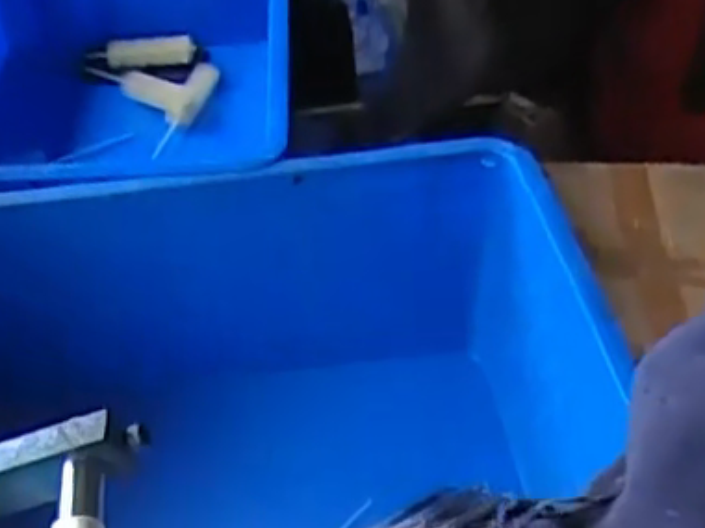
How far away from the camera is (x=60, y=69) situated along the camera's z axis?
1286mm

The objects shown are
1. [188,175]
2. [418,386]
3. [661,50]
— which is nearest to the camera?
[188,175]

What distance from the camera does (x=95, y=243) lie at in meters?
0.840

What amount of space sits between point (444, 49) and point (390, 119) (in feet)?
0.597

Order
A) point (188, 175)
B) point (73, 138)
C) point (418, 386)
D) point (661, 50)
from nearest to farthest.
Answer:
1. point (188, 175)
2. point (418, 386)
3. point (73, 138)
4. point (661, 50)

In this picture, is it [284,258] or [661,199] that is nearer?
[284,258]

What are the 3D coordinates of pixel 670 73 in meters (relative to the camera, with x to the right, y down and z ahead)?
(0.407, -0.246, 1.392)

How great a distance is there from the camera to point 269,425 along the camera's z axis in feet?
3.301

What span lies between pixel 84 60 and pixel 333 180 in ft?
2.049

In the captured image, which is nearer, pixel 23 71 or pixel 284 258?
pixel 284 258

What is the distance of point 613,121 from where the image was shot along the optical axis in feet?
4.664

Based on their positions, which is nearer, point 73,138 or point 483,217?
point 483,217

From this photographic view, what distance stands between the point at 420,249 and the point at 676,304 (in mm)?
397

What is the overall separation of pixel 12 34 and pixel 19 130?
0.164 meters

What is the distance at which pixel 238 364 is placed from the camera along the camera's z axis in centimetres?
96.2

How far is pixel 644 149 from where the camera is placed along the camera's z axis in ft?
4.851

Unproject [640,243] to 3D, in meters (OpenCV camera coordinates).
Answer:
(0.312, -0.022, 1.172)

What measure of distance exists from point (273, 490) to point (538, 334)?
0.338 meters

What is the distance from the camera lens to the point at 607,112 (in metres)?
1.410

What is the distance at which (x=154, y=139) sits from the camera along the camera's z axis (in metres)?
1.249

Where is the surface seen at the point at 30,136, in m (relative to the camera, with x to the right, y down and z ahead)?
(-0.365, -0.146, 1.155)

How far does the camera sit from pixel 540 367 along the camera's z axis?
0.876 meters

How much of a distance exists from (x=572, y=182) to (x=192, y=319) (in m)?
0.500
